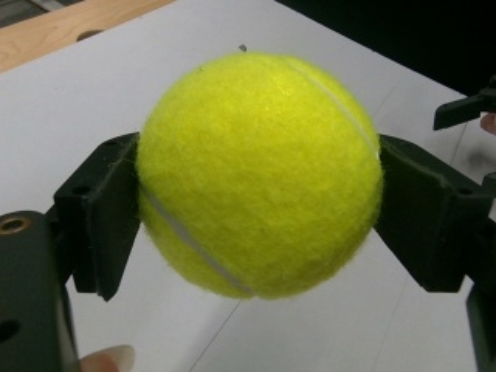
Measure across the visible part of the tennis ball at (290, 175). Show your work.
True size ~ 6.7 cm
Edge pixels: (138, 175), (382, 175)
Apparent size = 382 - 138 = 244 px
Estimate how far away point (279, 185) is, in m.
0.078
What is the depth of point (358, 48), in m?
0.464
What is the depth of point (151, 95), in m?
0.333
